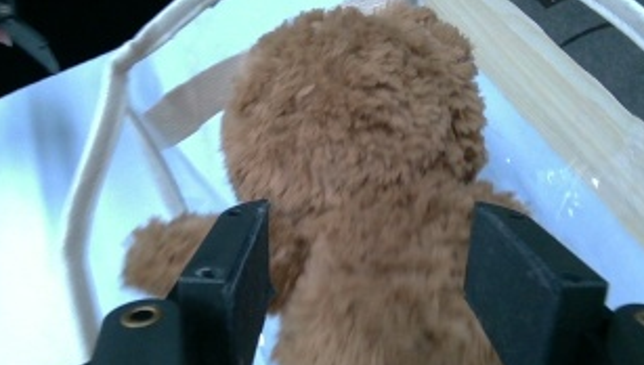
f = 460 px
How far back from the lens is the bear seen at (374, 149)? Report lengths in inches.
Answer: 7.4 inches
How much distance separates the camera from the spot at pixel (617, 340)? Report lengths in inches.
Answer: 2.5 inches
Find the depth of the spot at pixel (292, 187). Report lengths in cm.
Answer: 19.2 centimeters
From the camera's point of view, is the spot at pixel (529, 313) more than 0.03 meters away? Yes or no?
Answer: Yes
